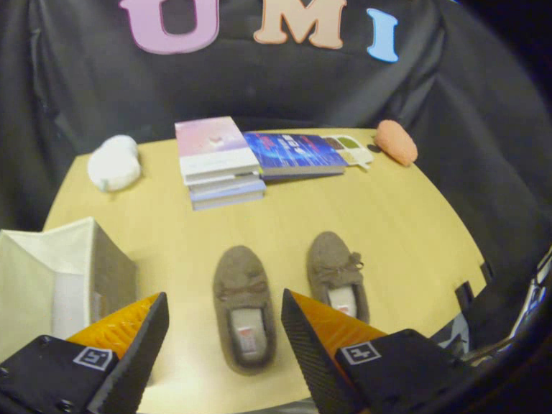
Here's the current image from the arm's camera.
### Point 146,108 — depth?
Maybe 25.4 in.

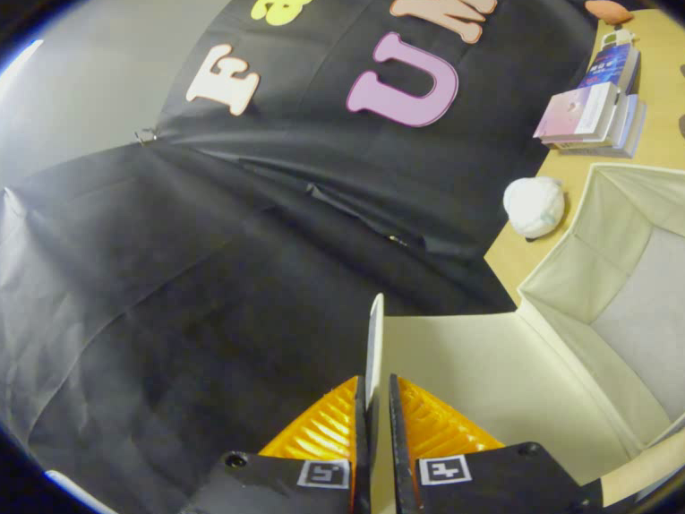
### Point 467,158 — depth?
Maybe 30.9 in.

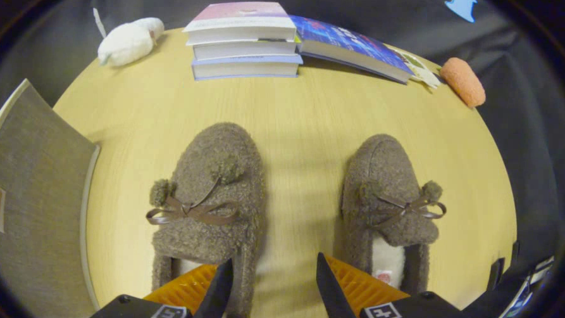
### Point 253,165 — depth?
Maybe 6.5 in.

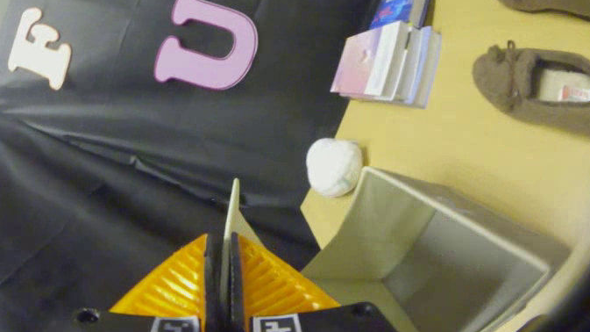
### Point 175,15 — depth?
Maybe 28.2 in.

